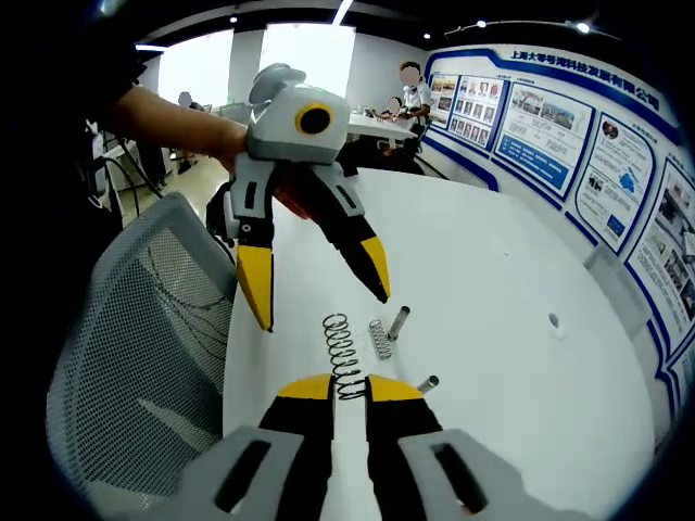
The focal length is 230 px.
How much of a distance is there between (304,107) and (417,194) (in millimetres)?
592

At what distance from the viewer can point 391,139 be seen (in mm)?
1943

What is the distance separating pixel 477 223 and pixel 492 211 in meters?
0.198

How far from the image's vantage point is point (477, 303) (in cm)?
35.3

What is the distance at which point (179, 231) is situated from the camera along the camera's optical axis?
237mm

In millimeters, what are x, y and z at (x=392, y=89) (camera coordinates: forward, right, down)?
(3334, 783, -3413)

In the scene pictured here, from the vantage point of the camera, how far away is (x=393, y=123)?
7.912 feet

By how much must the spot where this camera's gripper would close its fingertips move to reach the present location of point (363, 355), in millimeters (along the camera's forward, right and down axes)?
(137, 10, 42)

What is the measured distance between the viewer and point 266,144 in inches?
5.69

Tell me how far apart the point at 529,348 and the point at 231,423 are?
44.2 cm

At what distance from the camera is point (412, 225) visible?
0.509 m

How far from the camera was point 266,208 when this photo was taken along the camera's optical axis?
5.58 inches

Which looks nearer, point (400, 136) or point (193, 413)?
point (193, 413)

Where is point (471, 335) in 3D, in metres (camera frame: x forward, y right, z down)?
(0.301, 0.181, 0.101)

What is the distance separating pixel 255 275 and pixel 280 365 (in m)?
0.157

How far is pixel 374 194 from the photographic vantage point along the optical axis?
1.972ft

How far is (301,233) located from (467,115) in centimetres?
346.4

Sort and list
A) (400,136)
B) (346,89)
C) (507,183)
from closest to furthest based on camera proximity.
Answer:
(400,136) < (507,183) < (346,89)

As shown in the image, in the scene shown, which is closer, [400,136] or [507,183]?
[400,136]

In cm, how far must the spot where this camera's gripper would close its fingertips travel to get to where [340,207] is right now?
12.1

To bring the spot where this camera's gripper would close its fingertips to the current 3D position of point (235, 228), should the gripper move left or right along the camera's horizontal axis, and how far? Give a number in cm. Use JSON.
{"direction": "left", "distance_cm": 7.6}

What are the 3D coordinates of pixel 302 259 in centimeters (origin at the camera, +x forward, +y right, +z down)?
(37.2, -8.1, -1.5)

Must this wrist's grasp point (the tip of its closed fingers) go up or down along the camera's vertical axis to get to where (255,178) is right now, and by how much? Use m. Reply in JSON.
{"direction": "up", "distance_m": 0.127}

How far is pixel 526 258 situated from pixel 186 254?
0.746 metres

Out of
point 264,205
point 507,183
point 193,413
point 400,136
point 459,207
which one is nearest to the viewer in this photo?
point 264,205

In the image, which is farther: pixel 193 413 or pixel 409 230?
pixel 409 230

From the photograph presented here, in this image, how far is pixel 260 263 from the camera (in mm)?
127
